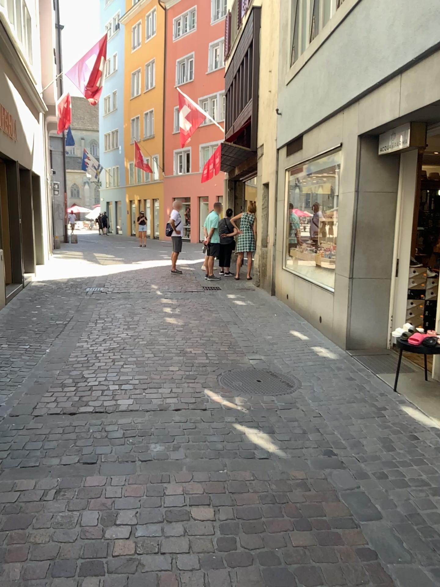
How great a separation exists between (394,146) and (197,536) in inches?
145

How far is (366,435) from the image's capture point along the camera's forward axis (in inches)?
128

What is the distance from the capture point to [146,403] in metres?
3.70

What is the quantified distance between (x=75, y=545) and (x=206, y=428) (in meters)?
1.33

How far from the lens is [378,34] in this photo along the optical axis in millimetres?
4254

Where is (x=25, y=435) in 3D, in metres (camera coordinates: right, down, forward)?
(-1.25, 0.92, 3.15)

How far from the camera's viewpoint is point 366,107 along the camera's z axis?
182 inches

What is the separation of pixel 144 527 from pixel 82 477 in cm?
59

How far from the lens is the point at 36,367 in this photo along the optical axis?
4.52 metres

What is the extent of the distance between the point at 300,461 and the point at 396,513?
63 cm

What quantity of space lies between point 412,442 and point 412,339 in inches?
43.5

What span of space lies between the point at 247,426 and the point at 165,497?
1.02 metres

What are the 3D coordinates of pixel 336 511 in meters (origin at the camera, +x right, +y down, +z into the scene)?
(0.57, 1.07, 2.40)

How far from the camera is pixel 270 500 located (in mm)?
2457

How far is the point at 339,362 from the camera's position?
488cm

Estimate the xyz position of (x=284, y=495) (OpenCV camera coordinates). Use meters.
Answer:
(0.32, 1.04, 2.51)

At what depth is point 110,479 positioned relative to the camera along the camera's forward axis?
2617 mm

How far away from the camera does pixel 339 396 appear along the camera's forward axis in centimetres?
395
